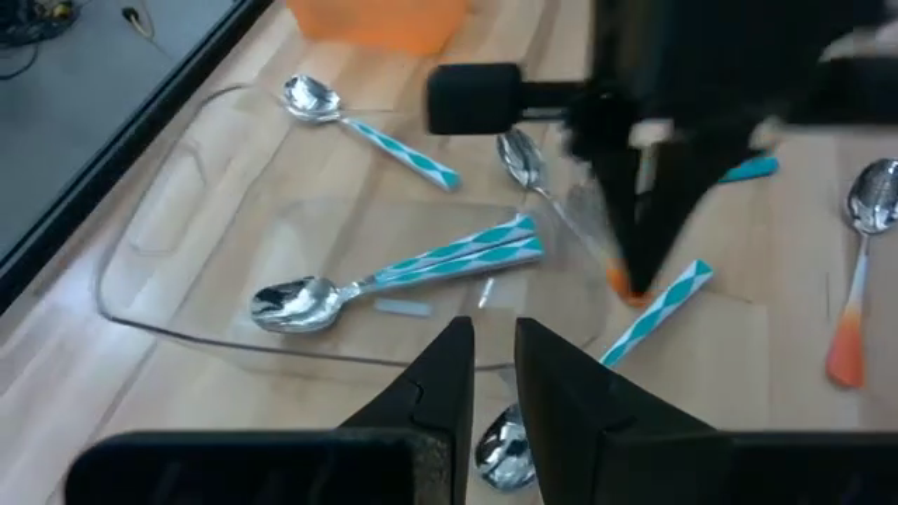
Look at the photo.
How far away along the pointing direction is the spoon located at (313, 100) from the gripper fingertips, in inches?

13.5

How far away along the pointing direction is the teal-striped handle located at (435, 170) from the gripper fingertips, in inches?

10.9

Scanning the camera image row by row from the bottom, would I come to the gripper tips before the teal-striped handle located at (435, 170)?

yes

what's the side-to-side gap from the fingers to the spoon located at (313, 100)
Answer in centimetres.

13.9 left

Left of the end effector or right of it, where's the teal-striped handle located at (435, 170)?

left

